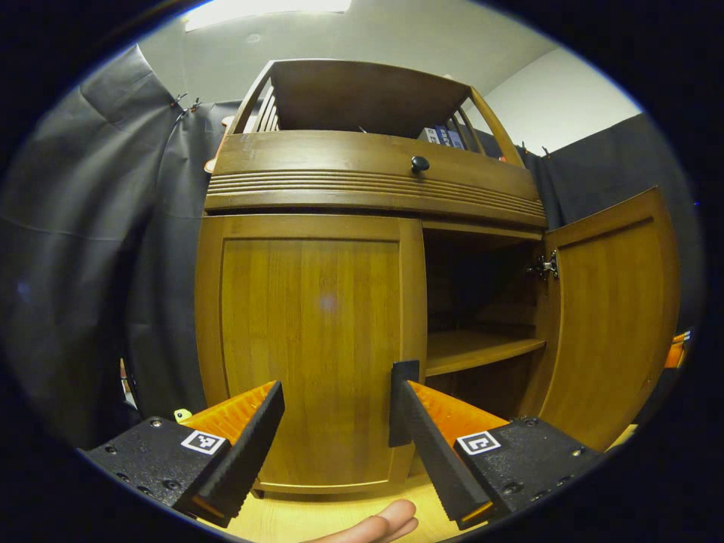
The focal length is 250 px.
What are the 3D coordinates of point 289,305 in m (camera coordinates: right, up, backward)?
(-0.075, -0.040, -0.238)

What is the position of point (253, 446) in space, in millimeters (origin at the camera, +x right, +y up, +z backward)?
(-45, -87, -70)

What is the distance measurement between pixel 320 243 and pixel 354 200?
0.234 ft

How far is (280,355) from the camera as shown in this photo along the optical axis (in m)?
0.228

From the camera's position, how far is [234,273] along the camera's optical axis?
228 millimetres

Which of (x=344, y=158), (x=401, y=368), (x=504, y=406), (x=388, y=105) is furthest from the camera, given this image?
(x=388, y=105)

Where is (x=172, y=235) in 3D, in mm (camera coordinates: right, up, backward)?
(-542, 122, -531)

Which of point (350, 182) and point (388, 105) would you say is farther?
point (388, 105)

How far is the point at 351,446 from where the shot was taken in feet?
0.741

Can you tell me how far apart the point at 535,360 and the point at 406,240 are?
1.221 ft

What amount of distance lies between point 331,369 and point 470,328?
473 millimetres

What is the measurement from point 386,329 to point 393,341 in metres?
0.018

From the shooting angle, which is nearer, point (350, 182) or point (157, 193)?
point (350, 182)

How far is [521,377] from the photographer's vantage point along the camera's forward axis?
1.226 feet

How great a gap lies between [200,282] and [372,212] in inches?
8.41

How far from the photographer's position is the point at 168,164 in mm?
521

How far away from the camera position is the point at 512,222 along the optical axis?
12.61 inches

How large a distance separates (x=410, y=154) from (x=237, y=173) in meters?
0.237

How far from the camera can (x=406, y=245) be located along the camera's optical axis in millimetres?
275

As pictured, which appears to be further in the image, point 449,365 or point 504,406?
point 504,406

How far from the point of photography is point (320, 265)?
0.825ft

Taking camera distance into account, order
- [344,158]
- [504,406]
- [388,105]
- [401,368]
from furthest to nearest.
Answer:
[388,105] > [504,406] > [344,158] > [401,368]

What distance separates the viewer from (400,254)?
27.2 centimetres
